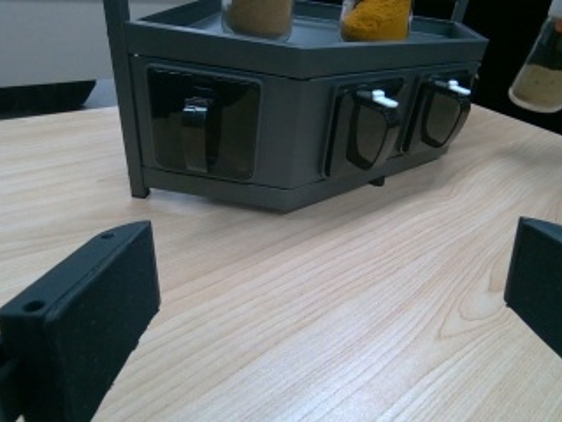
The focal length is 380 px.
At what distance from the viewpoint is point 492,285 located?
32.2 centimetres

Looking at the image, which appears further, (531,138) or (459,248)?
(531,138)

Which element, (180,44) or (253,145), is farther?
(253,145)

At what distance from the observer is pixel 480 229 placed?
0.395 m

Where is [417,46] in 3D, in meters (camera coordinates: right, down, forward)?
(0.133, -0.160, 0.368)

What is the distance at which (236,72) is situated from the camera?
0.307m

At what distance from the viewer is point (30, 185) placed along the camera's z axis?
386 millimetres

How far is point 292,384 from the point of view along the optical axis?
0.757 ft

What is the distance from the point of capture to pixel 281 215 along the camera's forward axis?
0.384 meters

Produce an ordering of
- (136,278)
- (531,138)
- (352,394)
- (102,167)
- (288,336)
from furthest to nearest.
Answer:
(531,138) > (102,167) > (288,336) > (352,394) > (136,278)

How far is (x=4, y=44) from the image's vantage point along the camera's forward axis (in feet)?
4.482

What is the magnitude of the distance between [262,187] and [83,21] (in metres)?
1.488

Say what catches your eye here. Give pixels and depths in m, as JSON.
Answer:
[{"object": "rack", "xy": [287, 97], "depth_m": 0.313}]

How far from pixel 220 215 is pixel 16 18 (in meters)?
1.457

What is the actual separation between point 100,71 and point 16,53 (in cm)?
29.1

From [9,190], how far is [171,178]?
0.160 metres

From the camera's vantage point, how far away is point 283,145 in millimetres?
338

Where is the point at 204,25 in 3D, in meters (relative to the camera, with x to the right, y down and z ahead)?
(-0.084, -0.204, 0.421)
